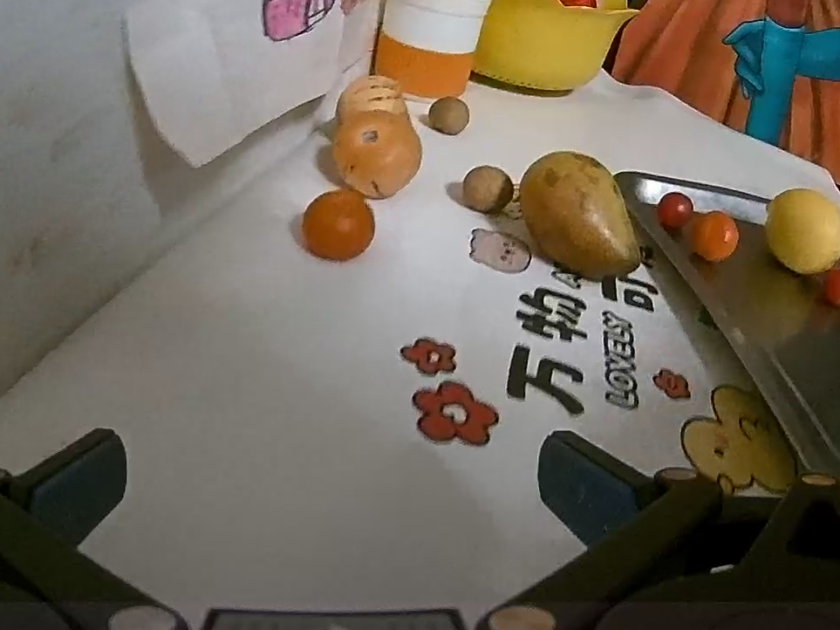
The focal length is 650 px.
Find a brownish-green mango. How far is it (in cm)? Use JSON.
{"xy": [578, 222], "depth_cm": 29.1}
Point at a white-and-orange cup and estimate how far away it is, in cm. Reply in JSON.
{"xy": [432, 36], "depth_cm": 46.2}
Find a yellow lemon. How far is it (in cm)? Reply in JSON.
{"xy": [805, 229], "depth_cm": 32.8}
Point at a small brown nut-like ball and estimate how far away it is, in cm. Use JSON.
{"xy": [487, 188], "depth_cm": 34.3}
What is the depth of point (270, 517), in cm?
17.5
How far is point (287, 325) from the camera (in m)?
0.247
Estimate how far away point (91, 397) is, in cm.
19.7
